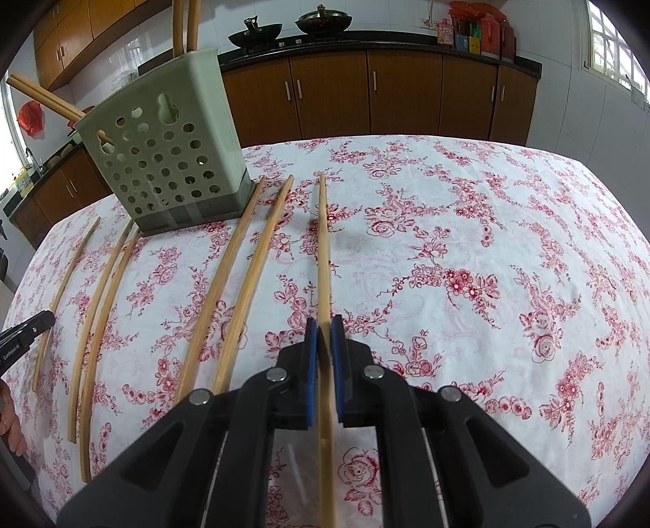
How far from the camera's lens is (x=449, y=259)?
154mm

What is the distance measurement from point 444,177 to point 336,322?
19.4 centimetres

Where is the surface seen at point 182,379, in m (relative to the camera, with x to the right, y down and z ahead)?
(-0.082, 0.066, 0.117)

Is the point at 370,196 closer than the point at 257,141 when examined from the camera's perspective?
Yes

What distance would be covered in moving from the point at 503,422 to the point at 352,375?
0.091 m

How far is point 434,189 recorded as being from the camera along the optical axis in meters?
0.207

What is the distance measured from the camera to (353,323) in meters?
0.133

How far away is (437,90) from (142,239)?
1.460 meters

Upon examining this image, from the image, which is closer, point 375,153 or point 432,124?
point 375,153

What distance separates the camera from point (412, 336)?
123 mm

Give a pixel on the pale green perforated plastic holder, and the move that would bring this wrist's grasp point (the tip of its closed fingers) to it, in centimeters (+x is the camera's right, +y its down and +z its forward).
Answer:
(171, 163), offset (-12.1, -11.6, 2.8)

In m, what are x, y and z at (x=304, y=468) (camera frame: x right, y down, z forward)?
(-0.009, 0.093, 0.085)

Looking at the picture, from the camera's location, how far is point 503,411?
86 millimetres

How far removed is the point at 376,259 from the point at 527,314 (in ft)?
0.359

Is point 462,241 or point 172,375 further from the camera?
point 462,241

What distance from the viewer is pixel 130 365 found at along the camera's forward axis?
0.397ft

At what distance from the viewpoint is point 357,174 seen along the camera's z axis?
23.1cm

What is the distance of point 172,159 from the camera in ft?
0.507
